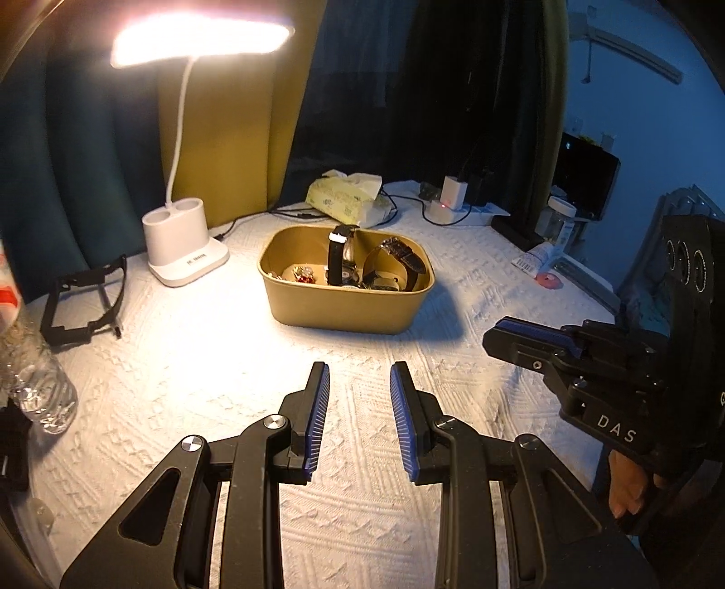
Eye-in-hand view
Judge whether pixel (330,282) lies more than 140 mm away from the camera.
yes
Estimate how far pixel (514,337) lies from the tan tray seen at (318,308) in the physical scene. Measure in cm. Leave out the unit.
16.1
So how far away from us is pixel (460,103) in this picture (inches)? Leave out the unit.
33.1
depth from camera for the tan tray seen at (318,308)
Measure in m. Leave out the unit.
0.242
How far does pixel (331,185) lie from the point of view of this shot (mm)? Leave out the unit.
432
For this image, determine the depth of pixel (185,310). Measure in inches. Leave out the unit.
10.0
